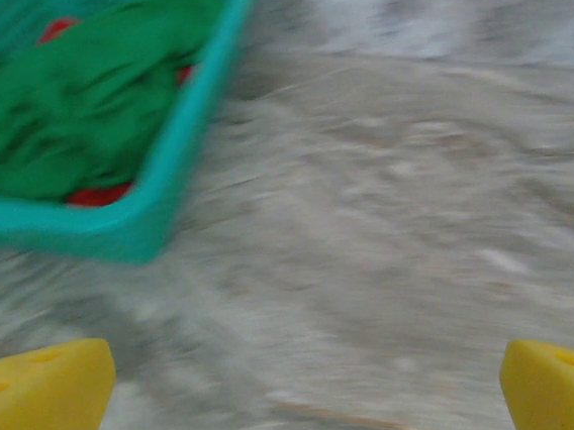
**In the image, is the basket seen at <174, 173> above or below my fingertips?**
above

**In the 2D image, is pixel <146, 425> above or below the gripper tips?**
below

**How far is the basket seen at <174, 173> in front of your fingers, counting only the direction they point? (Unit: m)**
roughly 0.145 metres

